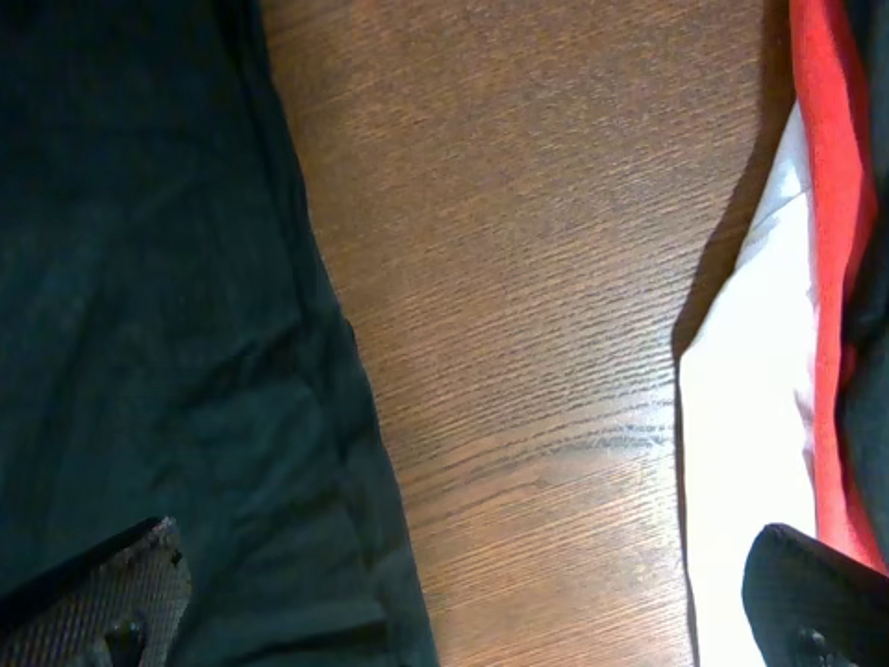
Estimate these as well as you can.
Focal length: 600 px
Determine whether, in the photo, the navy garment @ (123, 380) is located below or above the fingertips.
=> The navy garment @ (123, 380) appears above the fingertips in the photo.
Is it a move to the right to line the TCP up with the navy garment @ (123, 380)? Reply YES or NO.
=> NO.
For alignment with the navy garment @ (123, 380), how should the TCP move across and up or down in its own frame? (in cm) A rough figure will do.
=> Shift 12cm left and 3cm down.
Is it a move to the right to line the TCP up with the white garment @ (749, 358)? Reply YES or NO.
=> YES.
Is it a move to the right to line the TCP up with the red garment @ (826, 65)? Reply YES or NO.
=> YES.
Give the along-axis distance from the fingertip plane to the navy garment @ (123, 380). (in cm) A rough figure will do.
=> Approximately 11cm.
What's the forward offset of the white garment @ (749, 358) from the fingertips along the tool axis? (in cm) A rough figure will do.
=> It's 12cm.
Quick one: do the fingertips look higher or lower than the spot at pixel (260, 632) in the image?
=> The fingertips are higher in the image.
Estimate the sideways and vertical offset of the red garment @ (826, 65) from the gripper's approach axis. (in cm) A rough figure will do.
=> The gripper should go 10cm right and 7cm up.
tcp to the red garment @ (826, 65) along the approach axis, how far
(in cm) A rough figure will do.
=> The red garment @ (826, 65) is 12cm ahead.
